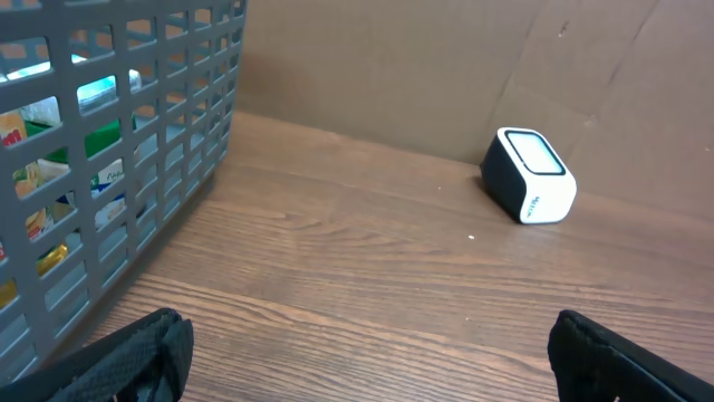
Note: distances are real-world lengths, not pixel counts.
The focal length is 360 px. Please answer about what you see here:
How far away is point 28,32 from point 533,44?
56.5 cm

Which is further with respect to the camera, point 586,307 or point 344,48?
point 344,48

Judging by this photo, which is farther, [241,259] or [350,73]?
[350,73]

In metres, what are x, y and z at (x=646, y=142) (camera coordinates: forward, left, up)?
(0.573, -0.460, 0.095)

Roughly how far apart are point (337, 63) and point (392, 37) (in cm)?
9.2

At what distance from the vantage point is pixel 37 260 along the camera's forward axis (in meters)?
0.166

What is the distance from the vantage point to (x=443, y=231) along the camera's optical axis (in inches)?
16.86

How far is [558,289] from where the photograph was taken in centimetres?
38.1

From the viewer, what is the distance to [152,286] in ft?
0.930

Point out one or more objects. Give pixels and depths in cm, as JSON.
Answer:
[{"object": "scanner", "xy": [530, 176], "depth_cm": 45.9}, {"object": "basket wall", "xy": [123, 168], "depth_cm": 20.1}]

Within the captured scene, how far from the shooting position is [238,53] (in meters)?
0.327

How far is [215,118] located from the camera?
0.329 meters

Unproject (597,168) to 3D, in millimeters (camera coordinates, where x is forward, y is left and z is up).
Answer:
(604, -402, 57)

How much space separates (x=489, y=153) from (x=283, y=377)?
0.414 meters

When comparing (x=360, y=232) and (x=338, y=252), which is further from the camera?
(x=360, y=232)

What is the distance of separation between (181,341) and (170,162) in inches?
8.87

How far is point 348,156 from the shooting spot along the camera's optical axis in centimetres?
54.7

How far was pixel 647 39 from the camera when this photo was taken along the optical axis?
500 millimetres
